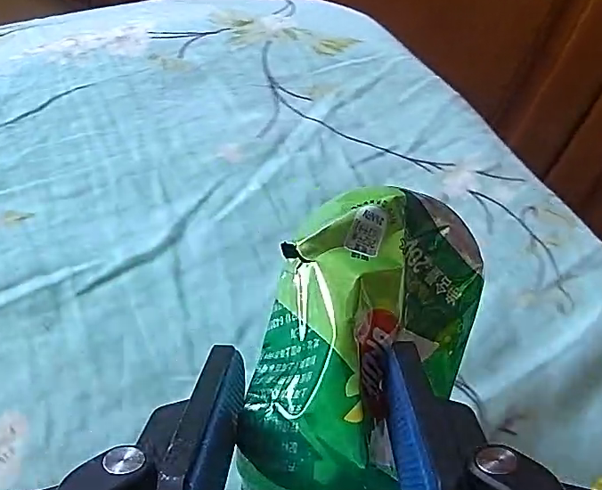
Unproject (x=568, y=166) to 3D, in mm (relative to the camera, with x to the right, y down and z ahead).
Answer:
(343, -98, 642)

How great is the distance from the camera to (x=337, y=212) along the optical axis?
129 millimetres

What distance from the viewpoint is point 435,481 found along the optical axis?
0.241 ft

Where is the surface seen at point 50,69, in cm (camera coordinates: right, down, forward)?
(-12.6, -8.6, 24.5)

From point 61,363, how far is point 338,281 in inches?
4.00

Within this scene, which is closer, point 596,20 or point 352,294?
point 352,294

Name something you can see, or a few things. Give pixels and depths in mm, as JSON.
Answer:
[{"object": "crumpled green foil snack bag", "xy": [360, 337], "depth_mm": 111}]

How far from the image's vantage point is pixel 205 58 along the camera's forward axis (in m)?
0.271

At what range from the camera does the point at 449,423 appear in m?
0.089

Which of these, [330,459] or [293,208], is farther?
[293,208]

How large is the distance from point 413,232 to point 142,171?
13.1cm

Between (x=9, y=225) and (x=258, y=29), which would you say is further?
(x=258, y=29)

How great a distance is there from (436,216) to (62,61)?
21.3cm

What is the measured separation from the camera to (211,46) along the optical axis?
279 mm

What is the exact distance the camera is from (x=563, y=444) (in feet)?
0.582

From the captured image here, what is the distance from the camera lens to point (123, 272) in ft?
0.615

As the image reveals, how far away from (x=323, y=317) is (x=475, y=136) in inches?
7.53

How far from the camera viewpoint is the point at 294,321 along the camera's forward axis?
115mm
